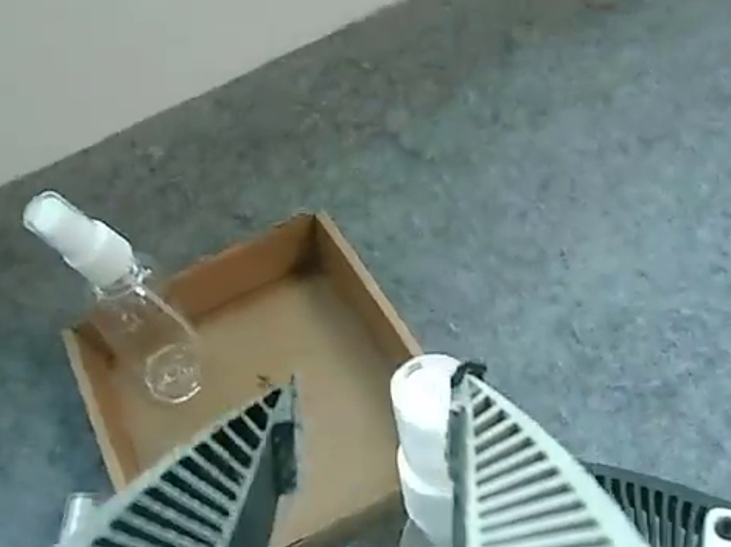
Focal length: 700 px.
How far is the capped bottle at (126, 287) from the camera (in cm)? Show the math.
Actual span ≈ 3.2 cm
Endpoints: (91, 312), (151, 271)
Span in the image = sqrt((151 - 91)^2 + (312 - 271)^2) = 73 px
Distance = focal length * actual span / span in the image = 700 * 3.2 / 73 = 30.7 cm
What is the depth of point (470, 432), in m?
0.107
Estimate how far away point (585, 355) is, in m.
0.372
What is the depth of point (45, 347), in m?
0.408
